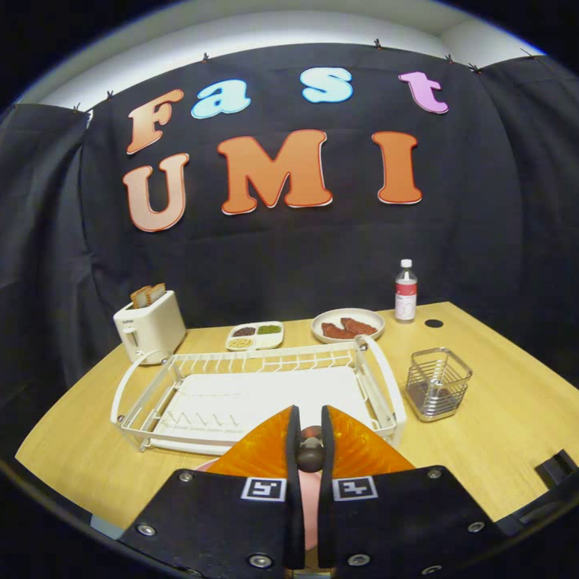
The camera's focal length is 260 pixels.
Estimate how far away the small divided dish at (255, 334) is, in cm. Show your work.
True size: about 15.4 cm
Opposite edges: (226, 338), (283, 334)
Apparent size = sqrt((283 - 226)^2 + (338 - 334)^2) = 57 px
Distance = focal length * true size / apparent size = 260 * 15.4 / 57 = 70.2 cm
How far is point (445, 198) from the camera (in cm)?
74.4
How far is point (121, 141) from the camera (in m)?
0.622
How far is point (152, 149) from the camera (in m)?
0.654
